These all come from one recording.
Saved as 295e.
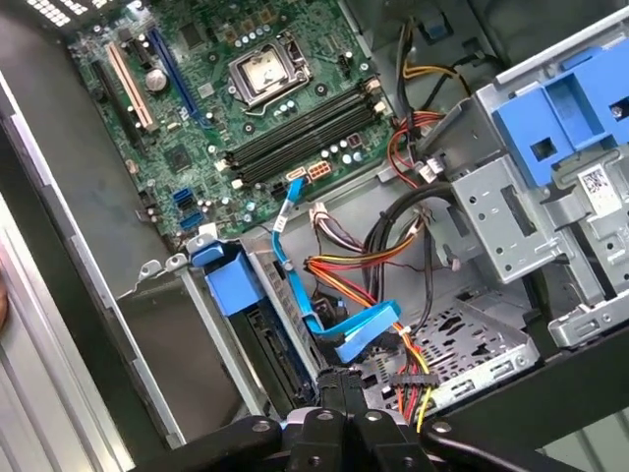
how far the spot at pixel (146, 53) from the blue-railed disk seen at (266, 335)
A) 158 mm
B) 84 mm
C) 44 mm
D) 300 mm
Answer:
D
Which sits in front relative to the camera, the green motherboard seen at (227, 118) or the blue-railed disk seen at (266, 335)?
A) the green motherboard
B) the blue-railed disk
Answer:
B
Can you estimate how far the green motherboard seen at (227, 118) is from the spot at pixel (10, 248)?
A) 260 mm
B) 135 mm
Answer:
A
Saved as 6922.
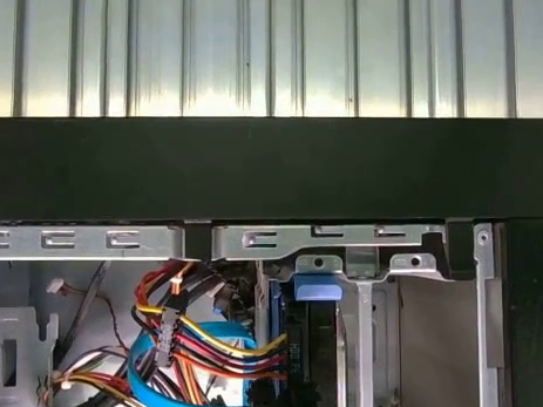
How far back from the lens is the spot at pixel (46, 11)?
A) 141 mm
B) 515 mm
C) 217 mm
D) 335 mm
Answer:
D
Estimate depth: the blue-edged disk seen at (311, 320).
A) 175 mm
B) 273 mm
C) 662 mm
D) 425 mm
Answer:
A
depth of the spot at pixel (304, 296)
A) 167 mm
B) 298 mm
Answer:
A
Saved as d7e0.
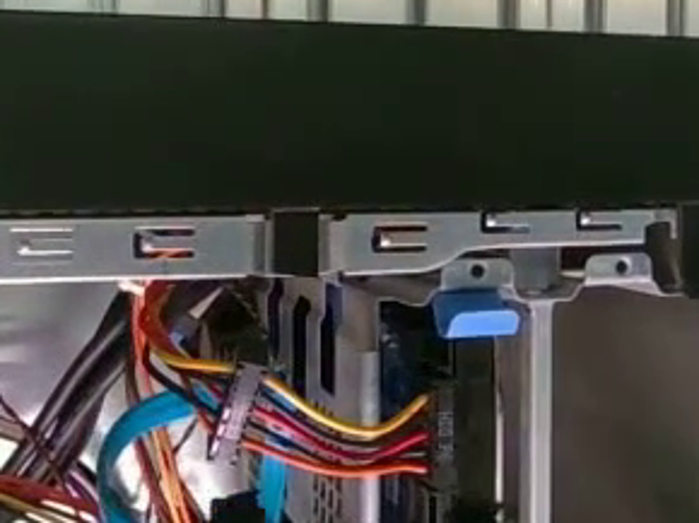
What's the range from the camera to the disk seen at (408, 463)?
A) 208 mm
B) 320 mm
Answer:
A
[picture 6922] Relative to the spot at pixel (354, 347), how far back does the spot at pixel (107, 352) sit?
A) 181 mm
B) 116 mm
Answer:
B
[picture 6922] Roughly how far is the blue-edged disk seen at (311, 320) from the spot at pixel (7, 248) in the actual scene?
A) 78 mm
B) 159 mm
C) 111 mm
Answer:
C
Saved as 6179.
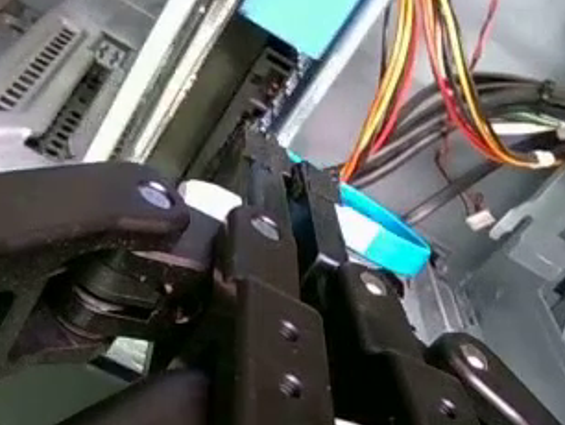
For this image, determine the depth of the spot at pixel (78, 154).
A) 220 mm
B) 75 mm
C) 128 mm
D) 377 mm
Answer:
A
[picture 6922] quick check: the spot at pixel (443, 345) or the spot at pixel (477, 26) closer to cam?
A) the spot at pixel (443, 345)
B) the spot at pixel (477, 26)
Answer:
A
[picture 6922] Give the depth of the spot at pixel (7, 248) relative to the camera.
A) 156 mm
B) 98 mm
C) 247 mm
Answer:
A
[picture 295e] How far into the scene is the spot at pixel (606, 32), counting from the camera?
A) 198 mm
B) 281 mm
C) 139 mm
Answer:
A
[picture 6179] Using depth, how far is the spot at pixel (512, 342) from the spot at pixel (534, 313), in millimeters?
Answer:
15 mm
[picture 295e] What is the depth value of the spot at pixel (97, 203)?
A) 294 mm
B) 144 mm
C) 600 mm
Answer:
A
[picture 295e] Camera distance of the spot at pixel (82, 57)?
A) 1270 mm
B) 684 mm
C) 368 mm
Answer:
C
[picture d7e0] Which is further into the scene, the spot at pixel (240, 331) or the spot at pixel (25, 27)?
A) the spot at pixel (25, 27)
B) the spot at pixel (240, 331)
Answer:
B
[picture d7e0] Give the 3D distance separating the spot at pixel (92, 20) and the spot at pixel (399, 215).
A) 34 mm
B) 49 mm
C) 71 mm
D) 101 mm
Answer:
C
